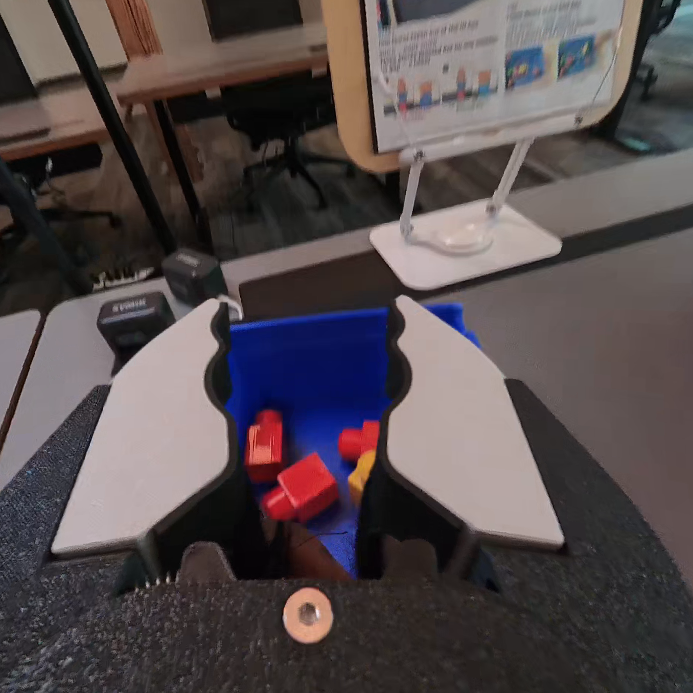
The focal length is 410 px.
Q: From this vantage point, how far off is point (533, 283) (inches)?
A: roughly 20.7 inches
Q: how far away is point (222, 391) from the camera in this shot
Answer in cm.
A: roughly 9.7 centimetres
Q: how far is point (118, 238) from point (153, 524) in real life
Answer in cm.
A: roughly 243.4 centimetres
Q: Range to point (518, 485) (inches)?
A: roughly 2.9 inches
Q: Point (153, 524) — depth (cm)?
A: roughly 6.2 centimetres
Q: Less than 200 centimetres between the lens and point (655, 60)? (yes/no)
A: no
